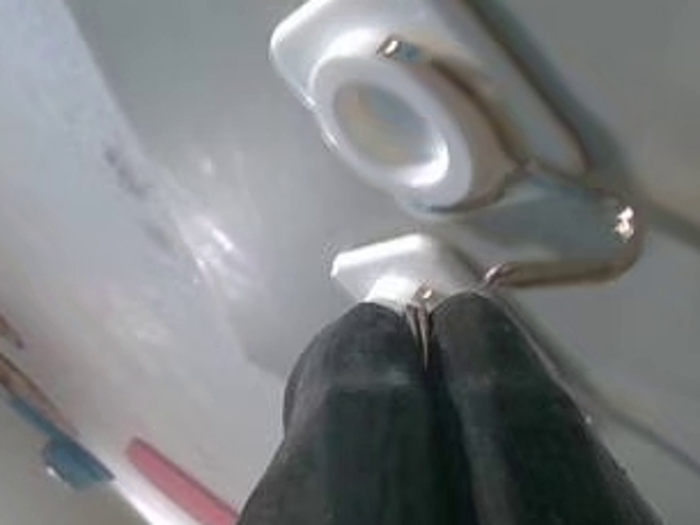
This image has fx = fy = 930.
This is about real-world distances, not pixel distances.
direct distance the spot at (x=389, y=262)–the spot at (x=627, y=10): 3.3 inches
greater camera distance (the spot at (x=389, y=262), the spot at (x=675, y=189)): the spot at (x=389, y=262)
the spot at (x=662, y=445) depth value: 7.0 inches
